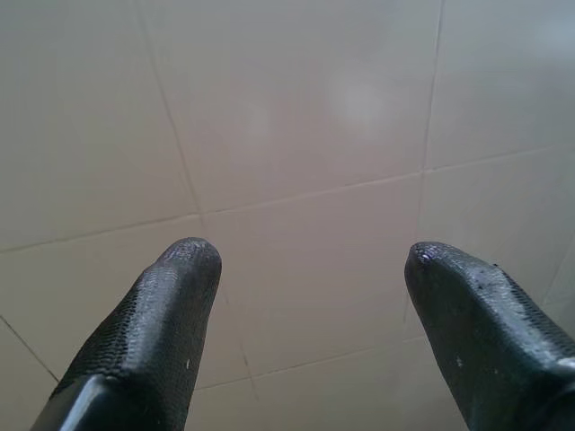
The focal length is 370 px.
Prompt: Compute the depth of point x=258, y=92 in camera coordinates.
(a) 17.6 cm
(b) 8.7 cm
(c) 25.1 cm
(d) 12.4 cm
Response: c

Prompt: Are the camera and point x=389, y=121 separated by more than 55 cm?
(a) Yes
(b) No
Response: b

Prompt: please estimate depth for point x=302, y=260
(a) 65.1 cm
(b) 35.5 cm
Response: b

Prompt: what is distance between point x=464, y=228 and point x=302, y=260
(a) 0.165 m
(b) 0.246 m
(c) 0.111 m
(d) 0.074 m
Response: a

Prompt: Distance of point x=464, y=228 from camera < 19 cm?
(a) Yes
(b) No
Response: b

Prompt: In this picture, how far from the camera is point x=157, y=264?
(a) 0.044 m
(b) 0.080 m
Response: b

